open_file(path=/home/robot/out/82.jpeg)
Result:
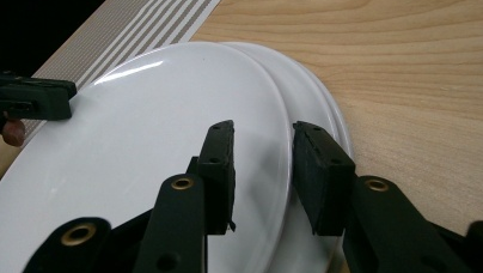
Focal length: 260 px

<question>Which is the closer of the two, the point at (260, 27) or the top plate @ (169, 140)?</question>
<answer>Of the two, the point at (260, 27) and the top plate @ (169, 140), the one nearest the camera is the top plate @ (169, 140).</answer>
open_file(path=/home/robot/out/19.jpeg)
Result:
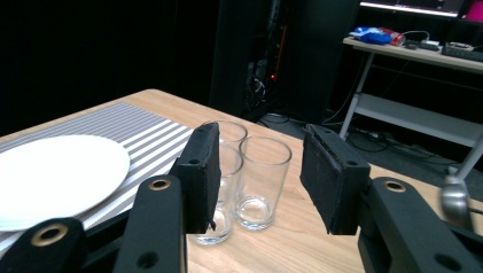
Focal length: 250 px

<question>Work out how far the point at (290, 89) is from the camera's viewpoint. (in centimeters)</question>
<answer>The point at (290, 89) sits 195.9 centimetres from the camera.</answer>
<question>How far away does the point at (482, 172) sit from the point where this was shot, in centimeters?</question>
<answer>The distance from the camera to the point at (482, 172) comes out to 168.7 centimetres.</answer>
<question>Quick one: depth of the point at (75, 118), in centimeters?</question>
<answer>The point at (75, 118) appears at a camera distance of 52.2 centimetres.</answer>
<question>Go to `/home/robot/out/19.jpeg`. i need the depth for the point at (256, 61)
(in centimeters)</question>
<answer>The point at (256, 61) sits 188.7 centimetres from the camera.</answer>
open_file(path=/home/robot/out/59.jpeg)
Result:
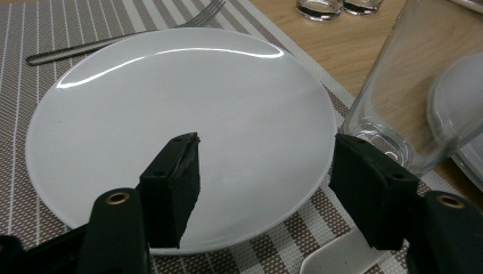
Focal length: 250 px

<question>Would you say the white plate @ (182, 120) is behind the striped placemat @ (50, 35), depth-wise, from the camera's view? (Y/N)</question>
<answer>N</answer>
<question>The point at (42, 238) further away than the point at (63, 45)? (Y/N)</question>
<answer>N</answer>
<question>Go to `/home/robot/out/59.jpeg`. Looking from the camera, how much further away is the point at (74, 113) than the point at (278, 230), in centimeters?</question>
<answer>Behind the point at (278, 230), at a greater camera distance, sits the point at (74, 113), by 3.1 centimetres.</answer>
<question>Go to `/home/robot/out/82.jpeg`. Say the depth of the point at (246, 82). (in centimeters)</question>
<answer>In camera coordinates, the point at (246, 82) has a depth of 15.2 centimetres.</answer>
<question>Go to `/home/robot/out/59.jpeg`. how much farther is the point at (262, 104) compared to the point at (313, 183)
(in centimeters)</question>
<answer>Along the optical axis, the point at (262, 104) is offset behind the point at (313, 183) by 5.5 centimetres.</answer>
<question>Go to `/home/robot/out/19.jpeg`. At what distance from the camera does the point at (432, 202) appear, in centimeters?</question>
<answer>The depth of the point at (432, 202) is 40.4 centimetres.</answer>
